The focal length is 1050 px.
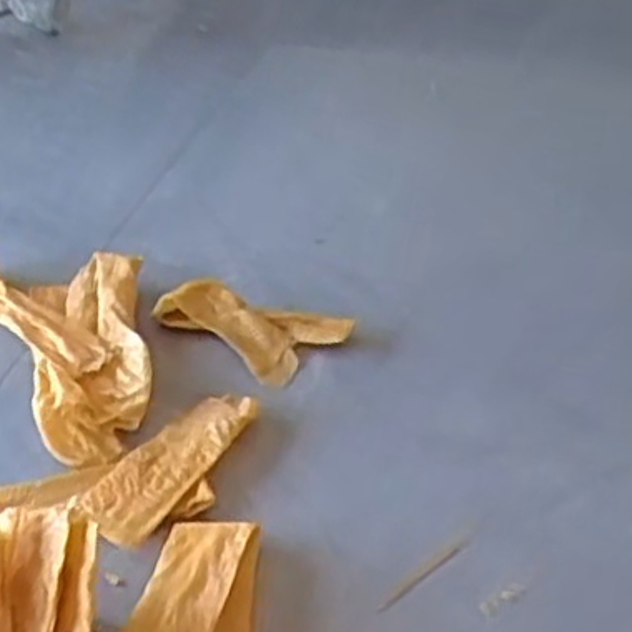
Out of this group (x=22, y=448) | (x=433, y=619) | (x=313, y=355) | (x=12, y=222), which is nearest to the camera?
(x=433, y=619)

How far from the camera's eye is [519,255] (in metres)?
1.31

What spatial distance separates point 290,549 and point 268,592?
58mm

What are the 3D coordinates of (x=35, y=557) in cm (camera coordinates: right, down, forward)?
(-21.7, 18.8, 80.2)

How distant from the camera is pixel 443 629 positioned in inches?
34.96

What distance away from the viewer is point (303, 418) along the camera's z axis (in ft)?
3.55

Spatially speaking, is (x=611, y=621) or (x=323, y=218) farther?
(x=323, y=218)

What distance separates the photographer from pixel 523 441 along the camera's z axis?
1.08 meters

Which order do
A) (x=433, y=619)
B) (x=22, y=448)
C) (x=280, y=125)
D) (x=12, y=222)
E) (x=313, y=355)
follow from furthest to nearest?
(x=280, y=125)
(x=12, y=222)
(x=313, y=355)
(x=22, y=448)
(x=433, y=619)

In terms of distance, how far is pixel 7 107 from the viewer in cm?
173.2

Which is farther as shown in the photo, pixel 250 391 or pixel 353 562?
pixel 250 391

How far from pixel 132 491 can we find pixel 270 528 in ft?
0.43

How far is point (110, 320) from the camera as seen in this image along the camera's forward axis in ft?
3.72

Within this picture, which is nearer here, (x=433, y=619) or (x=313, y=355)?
(x=433, y=619)

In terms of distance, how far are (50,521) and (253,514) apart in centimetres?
21.8

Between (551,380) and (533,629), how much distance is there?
34.4 cm

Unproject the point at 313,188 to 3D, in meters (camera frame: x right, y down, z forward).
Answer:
(-0.005, -0.185, 1.538)

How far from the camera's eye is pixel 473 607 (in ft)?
2.98

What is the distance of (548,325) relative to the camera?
1.22 metres

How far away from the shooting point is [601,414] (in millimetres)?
1129

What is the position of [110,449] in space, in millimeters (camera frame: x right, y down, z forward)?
(-204, 133, 1030)

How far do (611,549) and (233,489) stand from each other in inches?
13.61

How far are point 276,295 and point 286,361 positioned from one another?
16.3cm
